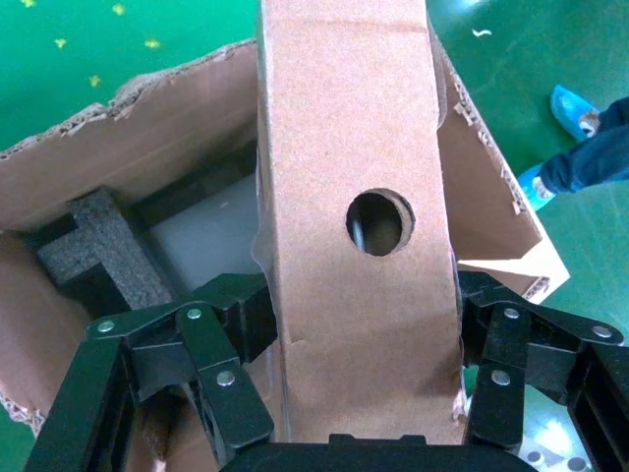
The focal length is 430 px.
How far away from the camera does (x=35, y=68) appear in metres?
0.487

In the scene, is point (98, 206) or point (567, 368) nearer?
point (567, 368)

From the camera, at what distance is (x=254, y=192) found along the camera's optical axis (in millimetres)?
590

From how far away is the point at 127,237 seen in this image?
464 mm

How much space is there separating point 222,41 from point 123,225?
251 mm

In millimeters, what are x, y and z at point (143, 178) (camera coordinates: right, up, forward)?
(-193, 65, 495)

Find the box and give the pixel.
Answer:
(354, 129)

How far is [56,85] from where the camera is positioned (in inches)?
19.33

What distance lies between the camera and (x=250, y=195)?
58.9cm

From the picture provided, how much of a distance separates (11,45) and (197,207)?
0.264m

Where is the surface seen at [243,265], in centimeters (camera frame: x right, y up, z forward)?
(-9.6, -3.9, 58.6)

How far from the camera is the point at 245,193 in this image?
58.8 centimetres

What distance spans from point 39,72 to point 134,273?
9.90 inches

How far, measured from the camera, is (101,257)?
459 millimetres

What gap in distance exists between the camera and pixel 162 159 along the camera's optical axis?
47.2 cm

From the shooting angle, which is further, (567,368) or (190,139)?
(190,139)

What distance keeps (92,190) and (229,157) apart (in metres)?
0.181
